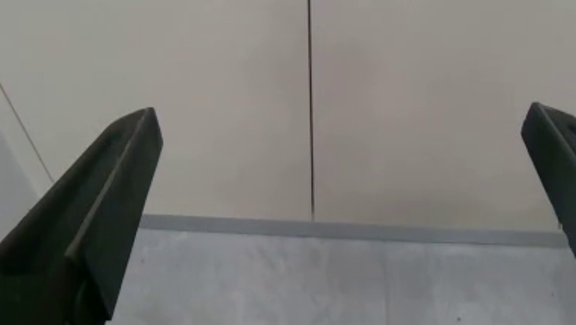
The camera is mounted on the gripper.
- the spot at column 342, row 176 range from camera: 68.7 centimetres
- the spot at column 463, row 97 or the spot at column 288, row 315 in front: the spot at column 463, row 97
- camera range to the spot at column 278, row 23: 52.7 centimetres
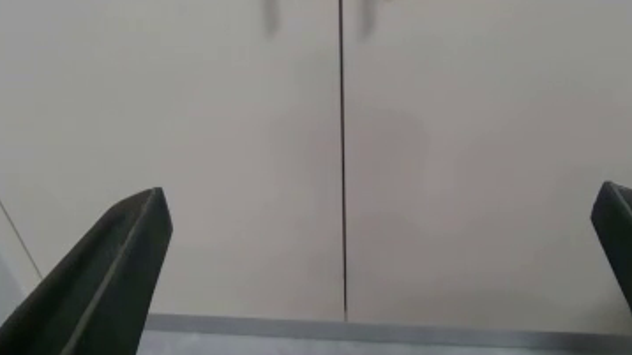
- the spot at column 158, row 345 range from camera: 84.9 centimetres
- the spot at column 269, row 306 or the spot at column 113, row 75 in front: the spot at column 113, row 75
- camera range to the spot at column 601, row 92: 50.9 centimetres
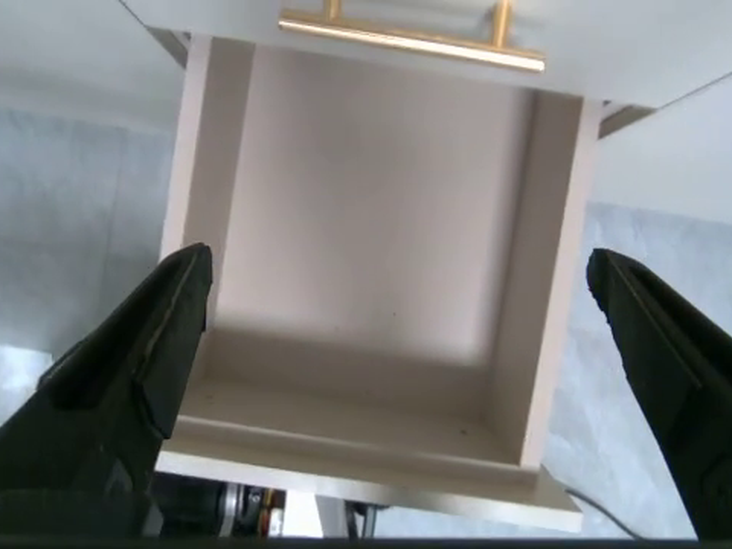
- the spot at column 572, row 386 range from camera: 94.2 centimetres
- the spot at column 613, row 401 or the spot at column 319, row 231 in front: the spot at column 319, row 231
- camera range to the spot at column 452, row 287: 58.8 centimetres
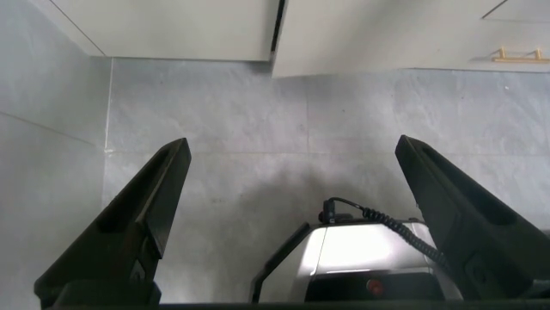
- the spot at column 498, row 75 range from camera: 91.4 centimetres
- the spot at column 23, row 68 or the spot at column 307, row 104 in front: the spot at column 23, row 68
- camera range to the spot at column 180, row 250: 72.2 centimetres
